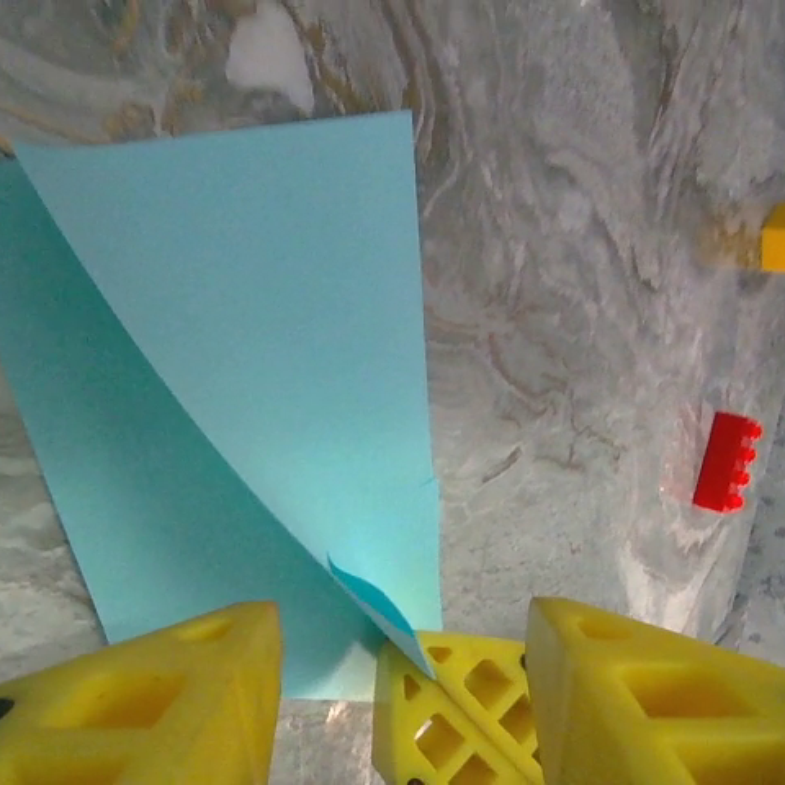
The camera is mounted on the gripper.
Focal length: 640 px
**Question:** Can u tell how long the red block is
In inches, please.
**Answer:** 2.5

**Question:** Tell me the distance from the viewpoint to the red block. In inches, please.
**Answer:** 16.1

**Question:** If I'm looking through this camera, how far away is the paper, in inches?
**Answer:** 4.9

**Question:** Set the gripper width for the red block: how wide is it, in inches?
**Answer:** 1.1

